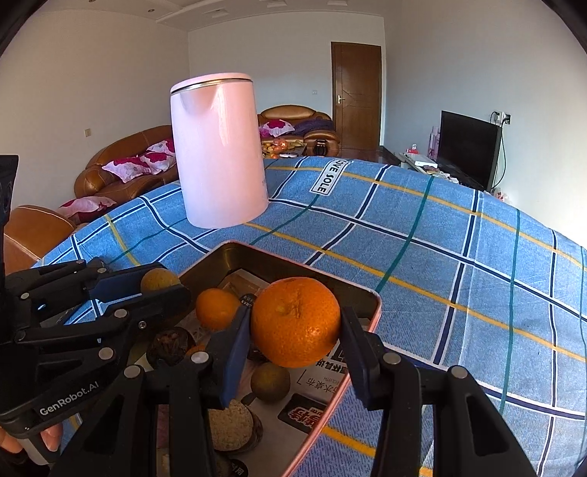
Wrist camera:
> What's the length of the vector from the surface at [136, 148] to the surface at [346, 295]? Tell me briefly.
They're about 2.92 metres apart.
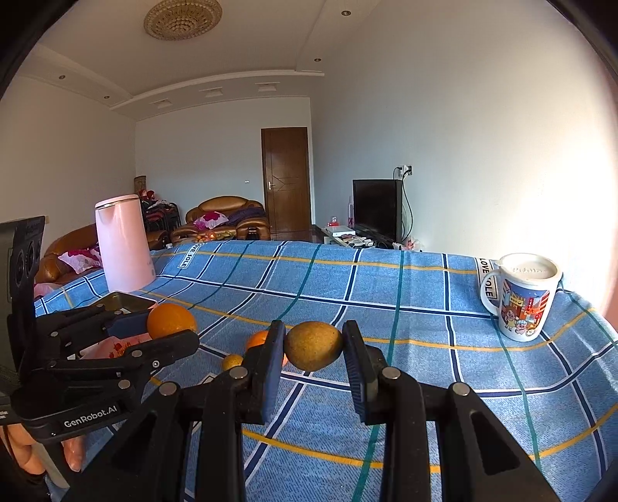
> What's the length of the vector from the surface at [228, 269] to the surface at [378, 285]? Tell me briefly.
They're about 0.29 metres apart.
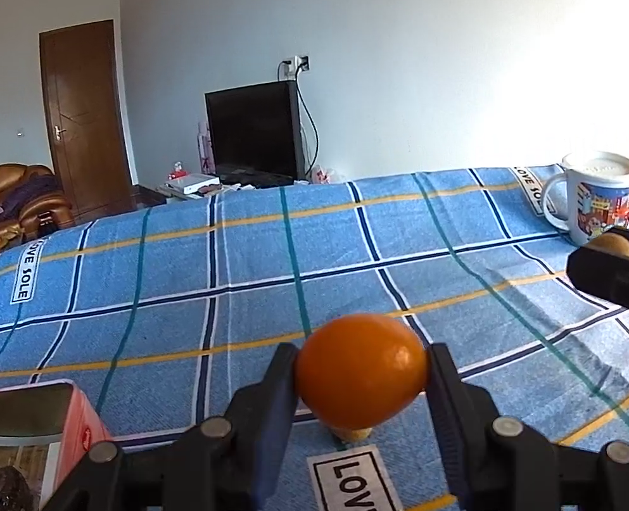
> What's the length of the vector from the surface at [527, 446] to the surface at [275, 97]? Tell me briefly.
They're about 1.67 metres apart.
